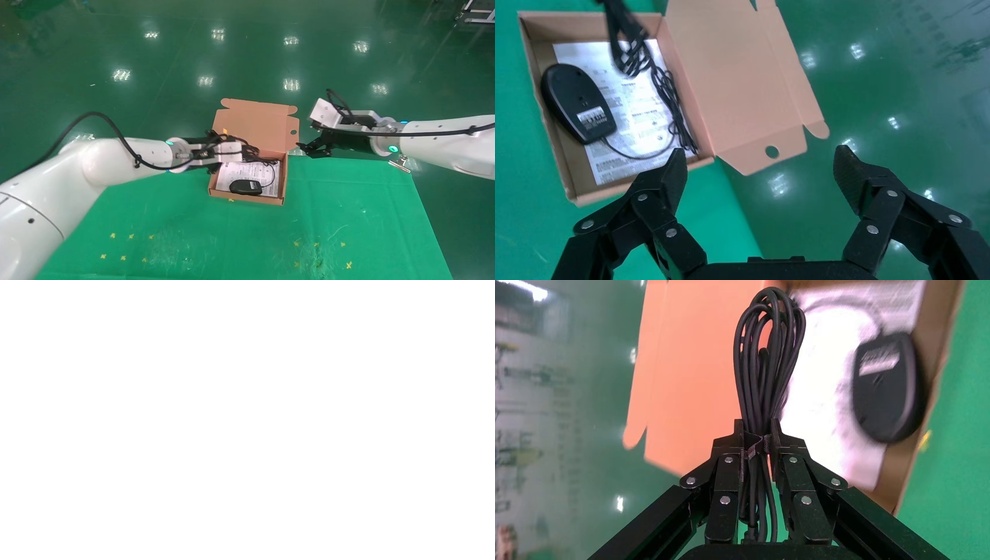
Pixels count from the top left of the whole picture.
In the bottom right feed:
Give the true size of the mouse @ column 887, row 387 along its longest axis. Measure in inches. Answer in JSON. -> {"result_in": 4.0}
